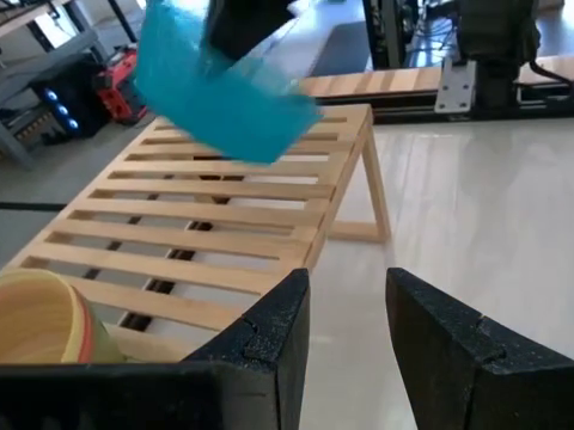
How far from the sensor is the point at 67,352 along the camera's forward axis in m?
0.171

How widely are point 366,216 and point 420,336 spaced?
44.5 cm

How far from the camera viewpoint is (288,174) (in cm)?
31.9

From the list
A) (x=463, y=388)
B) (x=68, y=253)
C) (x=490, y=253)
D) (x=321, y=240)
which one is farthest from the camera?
(x=490, y=253)

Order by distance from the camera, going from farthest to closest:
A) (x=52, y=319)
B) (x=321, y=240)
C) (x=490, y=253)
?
(x=490, y=253) → (x=321, y=240) → (x=52, y=319)

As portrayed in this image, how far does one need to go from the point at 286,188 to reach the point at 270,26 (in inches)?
4.52

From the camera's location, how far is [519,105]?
568mm

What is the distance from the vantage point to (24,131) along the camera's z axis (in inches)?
129.00

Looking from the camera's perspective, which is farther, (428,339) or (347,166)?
(347,166)

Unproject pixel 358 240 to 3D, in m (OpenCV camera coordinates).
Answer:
(0.091, 0.033, 0.490)

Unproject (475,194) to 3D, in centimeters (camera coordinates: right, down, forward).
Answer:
(24.6, -2.7, 48.9)

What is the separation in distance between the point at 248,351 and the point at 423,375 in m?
0.039

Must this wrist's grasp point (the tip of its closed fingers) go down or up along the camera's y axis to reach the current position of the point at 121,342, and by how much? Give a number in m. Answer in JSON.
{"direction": "down", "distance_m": 0.057}

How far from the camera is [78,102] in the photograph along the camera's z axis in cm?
312.5

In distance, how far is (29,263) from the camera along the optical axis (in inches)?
13.27

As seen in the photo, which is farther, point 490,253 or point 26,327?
point 490,253

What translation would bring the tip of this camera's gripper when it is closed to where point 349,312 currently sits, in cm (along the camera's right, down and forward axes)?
(5.1, 8.6, 30.7)

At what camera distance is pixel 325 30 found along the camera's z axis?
332.7cm

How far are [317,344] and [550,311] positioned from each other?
0.227 metres

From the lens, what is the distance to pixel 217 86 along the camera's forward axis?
0.833 feet

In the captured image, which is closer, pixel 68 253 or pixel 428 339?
pixel 428 339

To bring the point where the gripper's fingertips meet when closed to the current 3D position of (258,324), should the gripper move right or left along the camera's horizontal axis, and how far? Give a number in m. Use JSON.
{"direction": "left", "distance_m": 0.022}

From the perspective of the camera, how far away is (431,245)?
449mm

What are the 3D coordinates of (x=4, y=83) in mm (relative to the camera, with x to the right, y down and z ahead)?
(-2136, -1001, 3056)

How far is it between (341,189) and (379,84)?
56.0 cm

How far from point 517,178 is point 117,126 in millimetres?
3262

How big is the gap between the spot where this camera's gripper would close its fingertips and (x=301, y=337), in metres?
0.029
